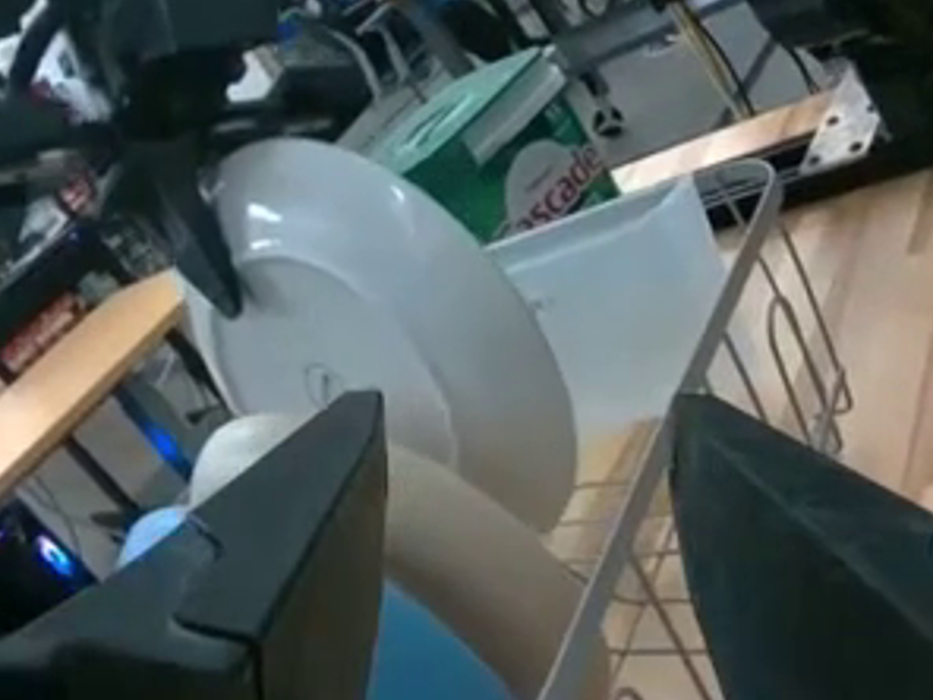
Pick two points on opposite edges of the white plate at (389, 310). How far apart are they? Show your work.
True span ~ 14.5 cm
Edge pixels: (234, 257), (565, 388)
Span in the image = sqrt((565 - 234)**2 + (388 - 257)**2) = 356 px
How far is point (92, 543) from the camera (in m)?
3.14
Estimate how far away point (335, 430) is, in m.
0.10
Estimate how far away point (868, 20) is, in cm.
60.8
